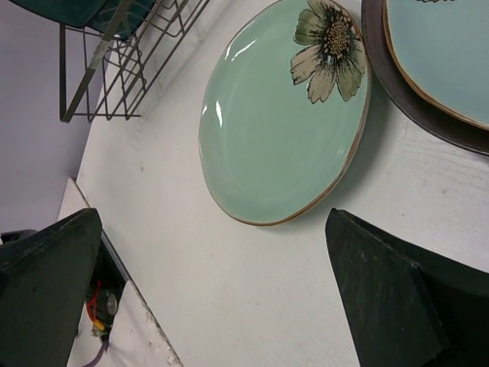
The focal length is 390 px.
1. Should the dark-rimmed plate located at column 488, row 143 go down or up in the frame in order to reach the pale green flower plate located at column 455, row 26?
up
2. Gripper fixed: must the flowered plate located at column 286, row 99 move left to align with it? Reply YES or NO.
YES
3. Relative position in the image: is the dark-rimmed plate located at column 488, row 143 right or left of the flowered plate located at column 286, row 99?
right
